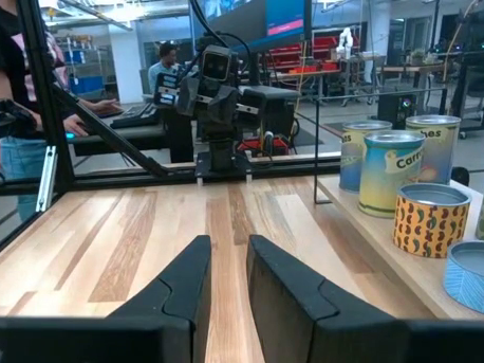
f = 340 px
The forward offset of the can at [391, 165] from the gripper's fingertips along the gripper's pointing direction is 30.3 centimeters.
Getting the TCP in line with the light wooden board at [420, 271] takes 20.1 centimeters right and 12.6 centimeters down.
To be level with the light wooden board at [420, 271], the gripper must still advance 18.1 centimeters.
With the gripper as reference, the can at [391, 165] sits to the right.
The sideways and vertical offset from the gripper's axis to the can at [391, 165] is 22.4 centimeters right and 5.6 centimeters down.
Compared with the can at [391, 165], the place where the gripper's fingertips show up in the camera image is lower.
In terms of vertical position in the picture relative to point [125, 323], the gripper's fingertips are further up.
